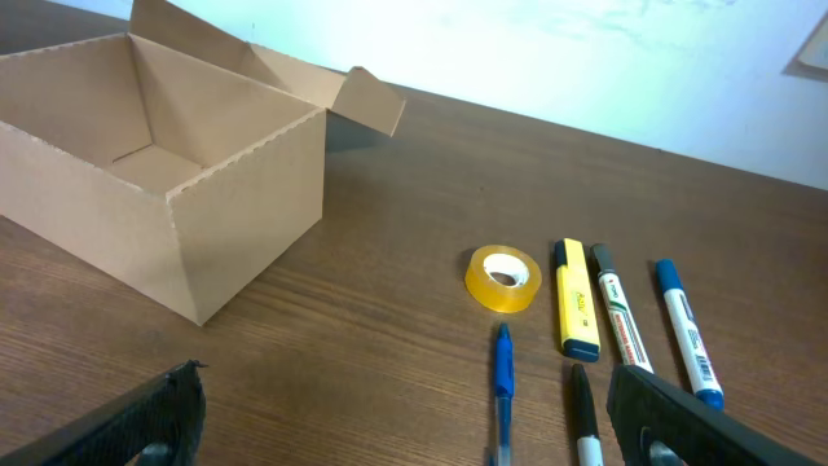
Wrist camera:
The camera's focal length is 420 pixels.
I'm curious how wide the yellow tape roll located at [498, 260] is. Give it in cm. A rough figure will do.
roughly 5 cm

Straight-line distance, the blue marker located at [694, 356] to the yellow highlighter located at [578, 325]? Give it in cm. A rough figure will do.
roughly 8 cm

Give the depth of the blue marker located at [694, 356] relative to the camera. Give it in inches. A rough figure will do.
roughly 11 in

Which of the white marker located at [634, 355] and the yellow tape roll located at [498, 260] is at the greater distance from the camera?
the yellow tape roll

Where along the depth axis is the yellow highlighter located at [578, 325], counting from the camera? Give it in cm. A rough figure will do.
roughly 30 cm

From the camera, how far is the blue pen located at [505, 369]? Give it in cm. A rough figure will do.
roughly 26 cm

